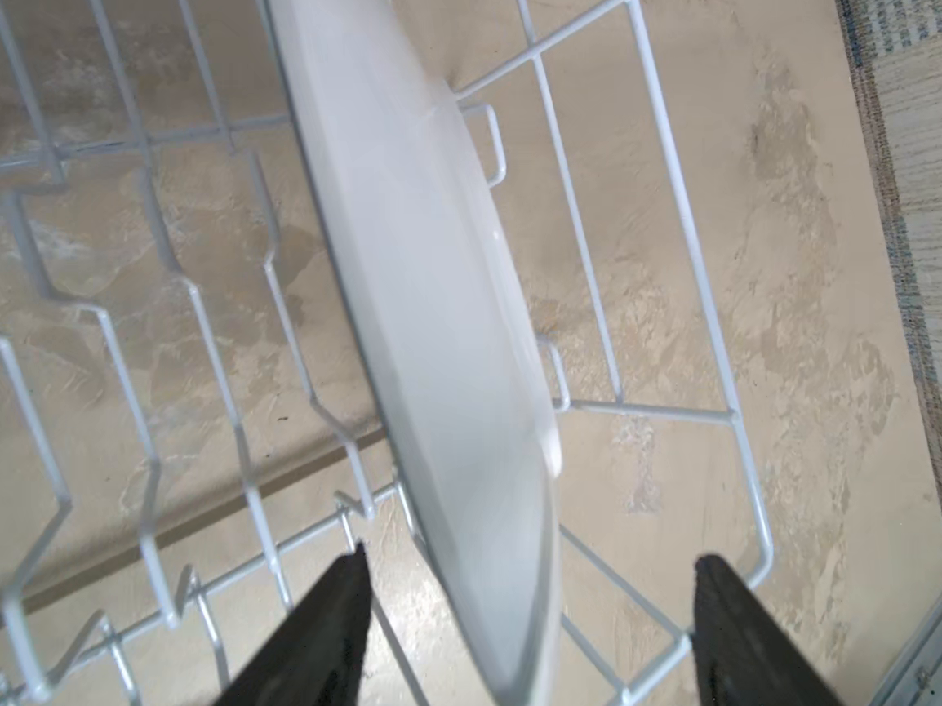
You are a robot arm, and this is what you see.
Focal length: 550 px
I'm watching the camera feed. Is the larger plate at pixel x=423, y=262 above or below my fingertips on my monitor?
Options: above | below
above
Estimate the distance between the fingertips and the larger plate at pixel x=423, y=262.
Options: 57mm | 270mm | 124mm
57mm
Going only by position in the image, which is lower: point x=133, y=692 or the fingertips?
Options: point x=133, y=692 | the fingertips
point x=133, y=692
